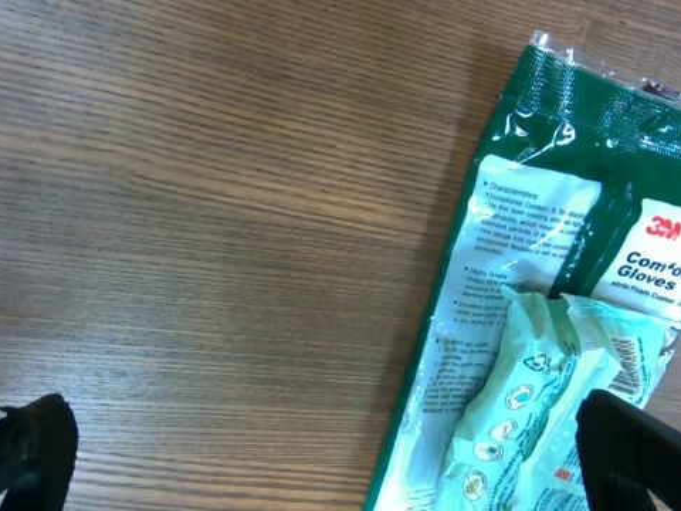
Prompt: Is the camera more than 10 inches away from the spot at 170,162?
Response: no

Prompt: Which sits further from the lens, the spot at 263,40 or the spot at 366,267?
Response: spot at 366,267

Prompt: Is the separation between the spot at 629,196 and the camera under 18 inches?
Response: yes

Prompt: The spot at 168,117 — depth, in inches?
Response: 6.4

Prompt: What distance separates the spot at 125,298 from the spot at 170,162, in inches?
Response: 2.3

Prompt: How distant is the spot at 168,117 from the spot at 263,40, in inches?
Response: 1.7

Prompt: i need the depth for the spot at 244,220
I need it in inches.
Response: 7.1

